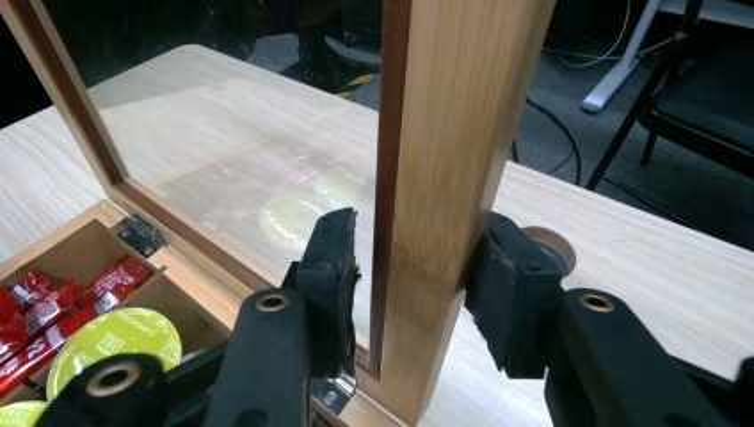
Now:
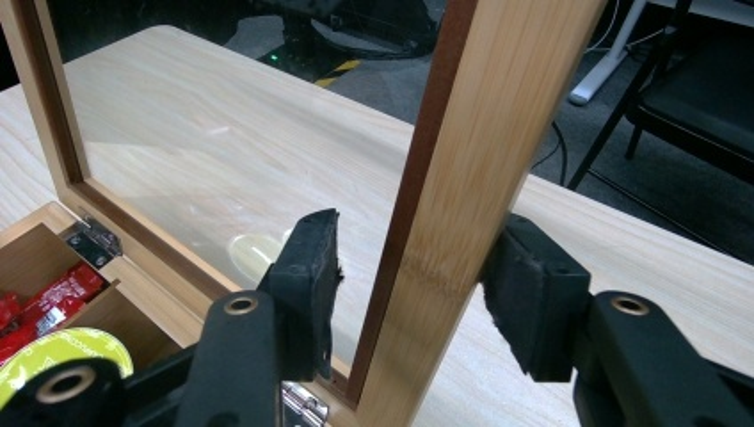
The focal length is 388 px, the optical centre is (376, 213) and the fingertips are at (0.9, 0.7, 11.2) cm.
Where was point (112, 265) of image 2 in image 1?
[159, 254]
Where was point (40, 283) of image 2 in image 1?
[92, 274]
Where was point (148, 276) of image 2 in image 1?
[191, 263]
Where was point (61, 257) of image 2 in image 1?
[111, 249]
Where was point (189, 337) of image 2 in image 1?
[232, 314]
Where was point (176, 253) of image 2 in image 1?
[211, 244]
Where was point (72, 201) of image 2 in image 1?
[117, 199]
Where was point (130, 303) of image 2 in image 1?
[177, 286]
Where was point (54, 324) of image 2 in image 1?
[109, 307]
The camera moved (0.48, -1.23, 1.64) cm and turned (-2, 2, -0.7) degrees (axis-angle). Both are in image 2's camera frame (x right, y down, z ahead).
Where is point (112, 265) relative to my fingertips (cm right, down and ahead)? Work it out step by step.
Same point in image 1: (159, 254)
Lens distortion: small
Corrected for the turn = (159, 254) rotated by (2, -2, 0.7) degrees = (141, 238)
Shift in x = 141 - 112 = 29 px
Pixels from centre = 141 - 376 = -235 px
Depth = (focal length × move right - pixels from centre × move ahead) / shift = (388 × 0.48 - (-235) × 1.64) / 29 = (186.24 - (-385.4)) / 29 = 571.64 / 29 = 19.7 cm
Right of the camera = (x - centre x) × depth / focal length = (112 - 376) × 19.7 / 388 = -13.4 cm
Down from the camera = (y - centre y) × depth / focal length = (265 - 213) × 19.7 / 388 = 2.6 cm
Offset = (right, down, depth) - fingertips = (-13.4, 2.6, 19.7) - (0.9, 0.7, 11.2) = (-14.3, 1.9, 8.5) cm
Would the fingertips close on that exact spot? no
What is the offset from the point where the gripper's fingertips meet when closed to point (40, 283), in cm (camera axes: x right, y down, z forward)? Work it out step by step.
Same point in image 1: (92, 274)
Lens distortion: small
Corrected for the turn = (92, 274) rotated by (2, -2, 0.7) degrees = (71, 258)
Shift in x = 71 - 40 = 31 px
Pixels from centre = 71 - 376 = -305 px
Depth = (focal length × move right - pixels from centre × move ahead) / shift = (388 × 0.48 - (-305) × 1.64) / 31 = (186.24 - (-500.2)) / 31 = 686.44 / 31 = 22.1 cm
Right of the camera ≈ -19.4 cm
Down from the camera ≈ 4.1 cm
Offset = (right, down, depth) - fingertips = (-19.4, 4.1, 22.1) - (0.9, 0.7, 11.2) = (-20.3, 3.4, 10.9) cm
Would the fingertips close on that exact spot? no
